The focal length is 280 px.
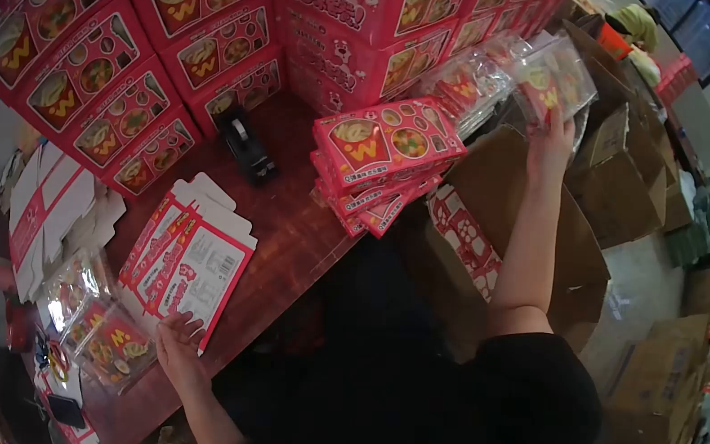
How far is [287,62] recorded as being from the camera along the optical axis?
481 mm

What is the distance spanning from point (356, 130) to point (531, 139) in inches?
10.64

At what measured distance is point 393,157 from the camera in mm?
377

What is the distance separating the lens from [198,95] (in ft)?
1.300

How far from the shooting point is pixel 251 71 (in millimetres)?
441

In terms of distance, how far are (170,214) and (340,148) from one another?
0.346 m

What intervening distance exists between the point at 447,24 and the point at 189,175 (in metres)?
0.558

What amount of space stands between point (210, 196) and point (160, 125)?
16.9 centimetres

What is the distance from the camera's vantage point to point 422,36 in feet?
1.079

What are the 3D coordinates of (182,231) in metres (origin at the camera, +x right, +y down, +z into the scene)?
(-0.315, 0.016, 0.434)

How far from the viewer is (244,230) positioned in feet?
1.504

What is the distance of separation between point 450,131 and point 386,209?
16.3 centimetres

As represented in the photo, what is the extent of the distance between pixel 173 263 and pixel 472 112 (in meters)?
0.614

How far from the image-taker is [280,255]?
0.454m

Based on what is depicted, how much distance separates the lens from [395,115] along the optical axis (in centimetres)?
41.6

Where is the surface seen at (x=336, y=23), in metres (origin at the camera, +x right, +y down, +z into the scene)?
(-0.024, -0.270, 0.306)

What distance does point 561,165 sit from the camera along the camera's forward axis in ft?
1.001

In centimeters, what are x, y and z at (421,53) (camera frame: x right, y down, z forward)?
(11.0, -27.5, 38.2)
